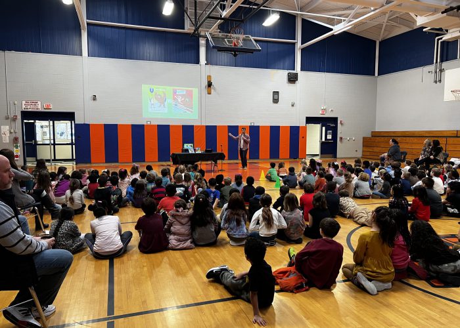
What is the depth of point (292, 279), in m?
3.64
